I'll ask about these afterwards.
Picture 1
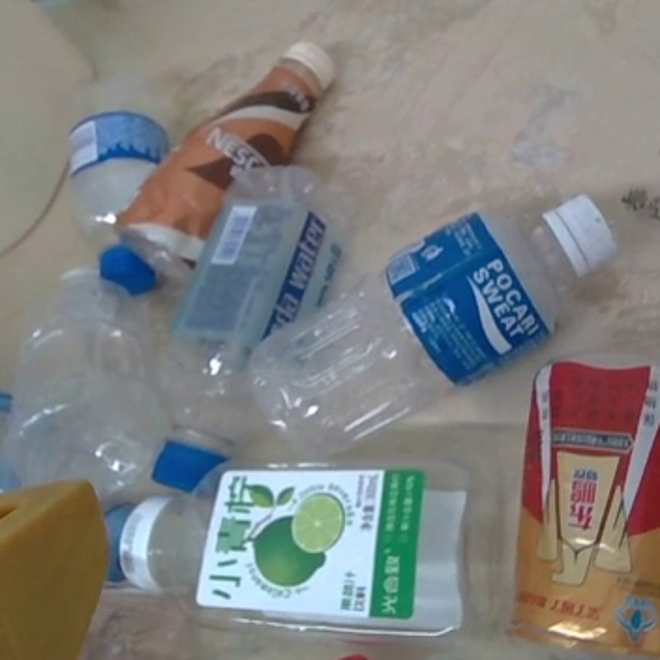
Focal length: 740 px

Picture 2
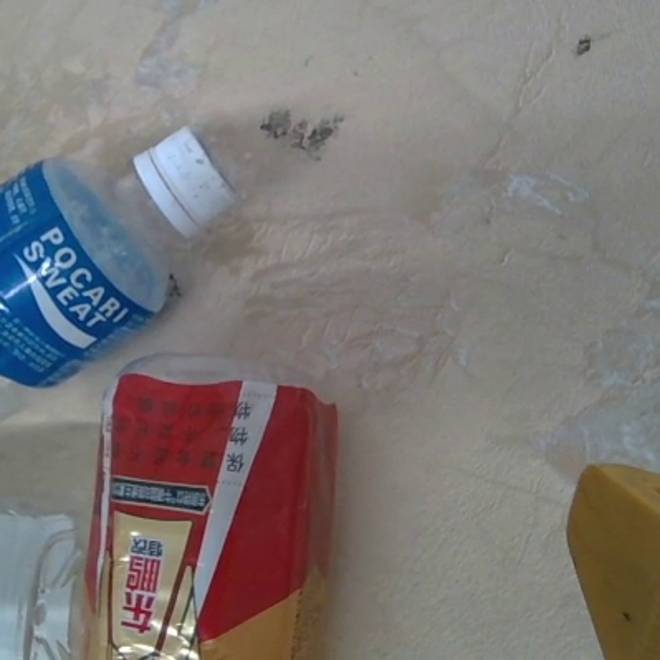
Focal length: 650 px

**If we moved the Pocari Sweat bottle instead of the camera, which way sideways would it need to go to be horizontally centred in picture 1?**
left

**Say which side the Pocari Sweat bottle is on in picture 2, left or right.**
left

